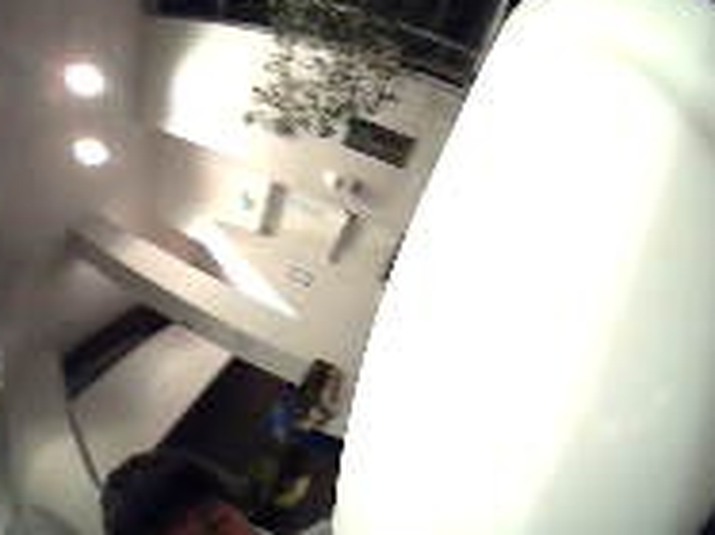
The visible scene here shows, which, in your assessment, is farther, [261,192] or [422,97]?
[261,192]

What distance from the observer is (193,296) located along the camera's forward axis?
9.510 ft

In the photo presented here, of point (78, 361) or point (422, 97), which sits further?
point (78, 361)

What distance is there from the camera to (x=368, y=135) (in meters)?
2.712

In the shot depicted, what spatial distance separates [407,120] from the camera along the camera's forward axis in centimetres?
261.2

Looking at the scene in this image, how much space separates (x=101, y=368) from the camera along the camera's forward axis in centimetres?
362.0

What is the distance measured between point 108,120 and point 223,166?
160.1cm

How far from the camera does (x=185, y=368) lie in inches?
167.85

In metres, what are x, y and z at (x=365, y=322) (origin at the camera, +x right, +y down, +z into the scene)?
(0.099, 0.652, 3.526)

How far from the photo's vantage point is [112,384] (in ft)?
11.439

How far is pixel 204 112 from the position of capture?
268.9 centimetres

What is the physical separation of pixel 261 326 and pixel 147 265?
1.536 m

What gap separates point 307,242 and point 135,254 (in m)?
2.197

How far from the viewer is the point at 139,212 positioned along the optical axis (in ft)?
12.378

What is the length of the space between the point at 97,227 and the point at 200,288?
68.54 inches

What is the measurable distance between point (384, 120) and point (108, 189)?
3.610m

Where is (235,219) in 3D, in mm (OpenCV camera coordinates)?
(-1675, -633, 3819)

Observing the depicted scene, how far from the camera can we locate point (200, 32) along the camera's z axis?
84.39 inches

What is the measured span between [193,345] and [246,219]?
2.561m

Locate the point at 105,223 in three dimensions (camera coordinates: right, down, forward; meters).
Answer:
(-3.267, -0.446, 2.968)
